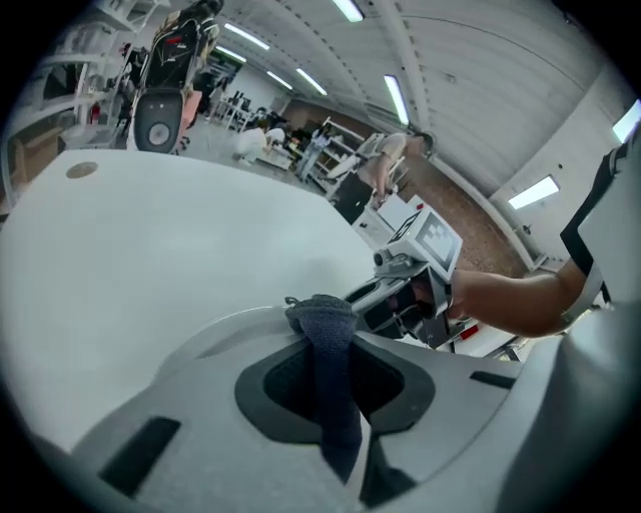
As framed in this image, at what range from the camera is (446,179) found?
3038mm

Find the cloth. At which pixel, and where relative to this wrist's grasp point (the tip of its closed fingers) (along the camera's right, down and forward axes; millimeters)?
(326,371), offset (-8, 17, -31)

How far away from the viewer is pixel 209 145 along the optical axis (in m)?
2.118

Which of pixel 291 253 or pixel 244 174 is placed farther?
pixel 244 174

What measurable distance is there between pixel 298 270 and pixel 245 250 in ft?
0.299

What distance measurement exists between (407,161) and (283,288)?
4.791 meters

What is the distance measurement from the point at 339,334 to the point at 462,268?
442.2cm

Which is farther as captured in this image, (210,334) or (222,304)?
(222,304)

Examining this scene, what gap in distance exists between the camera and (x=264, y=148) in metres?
2.407

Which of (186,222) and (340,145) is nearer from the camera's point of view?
(186,222)

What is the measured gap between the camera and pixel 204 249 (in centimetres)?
16.2

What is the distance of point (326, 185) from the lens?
4338mm

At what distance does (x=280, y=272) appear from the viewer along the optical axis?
22.5cm

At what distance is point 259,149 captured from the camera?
2.313 m

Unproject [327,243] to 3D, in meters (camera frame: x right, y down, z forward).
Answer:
(0.003, -0.030, 0.386)

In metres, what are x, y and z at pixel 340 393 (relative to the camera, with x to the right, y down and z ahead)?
(0.009, 0.089, 0.078)

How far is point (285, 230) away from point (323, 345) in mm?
264

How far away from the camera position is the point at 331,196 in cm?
383.7
